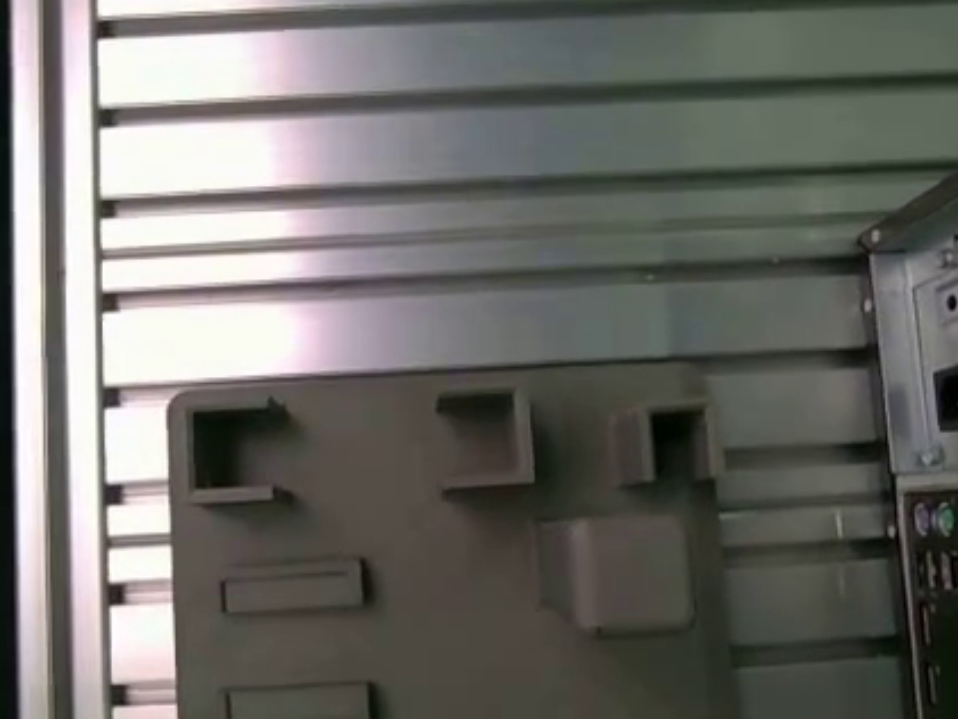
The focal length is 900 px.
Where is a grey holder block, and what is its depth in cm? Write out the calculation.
Position in the image: (615, 576)
Opposite edges: (611, 517), (619, 633)
Span in the image = √((619 − 611)² + (633 − 517)²) = 116 px
Physical span ≈ 2.8 cm
Depth = focal length × physical span / span in the image = 900 × 2.8 / 116 = 21.7 cm
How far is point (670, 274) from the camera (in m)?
0.378
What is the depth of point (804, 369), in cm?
37.6
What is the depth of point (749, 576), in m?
0.364
